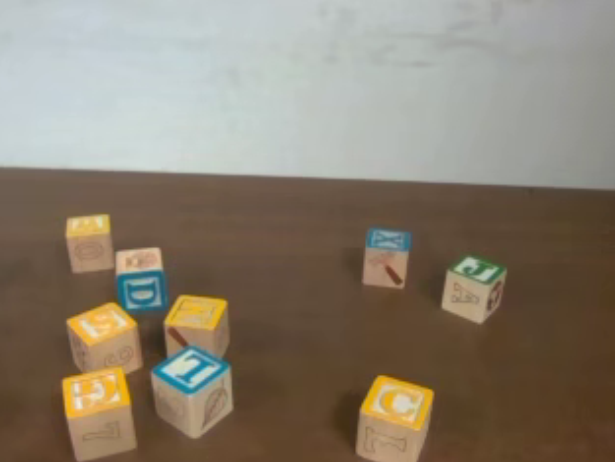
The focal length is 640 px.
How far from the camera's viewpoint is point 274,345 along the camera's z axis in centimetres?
39.5

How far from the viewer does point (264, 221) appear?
1.800ft

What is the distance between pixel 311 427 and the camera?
33.3 cm

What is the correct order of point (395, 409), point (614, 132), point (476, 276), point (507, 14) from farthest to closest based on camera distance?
1. point (614, 132)
2. point (507, 14)
3. point (476, 276)
4. point (395, 409)

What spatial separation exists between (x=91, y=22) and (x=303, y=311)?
1.104 ft

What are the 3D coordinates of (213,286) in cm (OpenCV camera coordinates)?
(-6.8, 4.0, 45.3)

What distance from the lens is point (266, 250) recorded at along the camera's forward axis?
0.503 meters

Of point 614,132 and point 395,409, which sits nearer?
point 395,409

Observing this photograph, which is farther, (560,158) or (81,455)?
(560,158)

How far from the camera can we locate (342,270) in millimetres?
478

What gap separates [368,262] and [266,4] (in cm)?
25.3

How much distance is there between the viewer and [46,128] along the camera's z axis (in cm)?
61.8

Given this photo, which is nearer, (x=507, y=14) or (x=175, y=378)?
(x=175, y=378)

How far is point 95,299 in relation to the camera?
1.423 feet

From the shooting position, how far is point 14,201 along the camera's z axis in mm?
568

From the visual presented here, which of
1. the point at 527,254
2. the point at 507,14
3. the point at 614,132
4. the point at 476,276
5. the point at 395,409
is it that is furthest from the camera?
the point at 614,132

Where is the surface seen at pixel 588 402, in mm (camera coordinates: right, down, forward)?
(158, 97, 358)

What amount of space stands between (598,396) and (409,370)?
0.107m

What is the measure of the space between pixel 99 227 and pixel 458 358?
26.8 centimetres

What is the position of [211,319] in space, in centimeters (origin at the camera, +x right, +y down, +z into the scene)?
(-5.6, 5.1, 36.5)

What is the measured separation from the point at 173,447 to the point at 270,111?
36.2cm

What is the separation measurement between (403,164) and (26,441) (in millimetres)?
422

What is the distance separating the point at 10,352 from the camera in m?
0.381
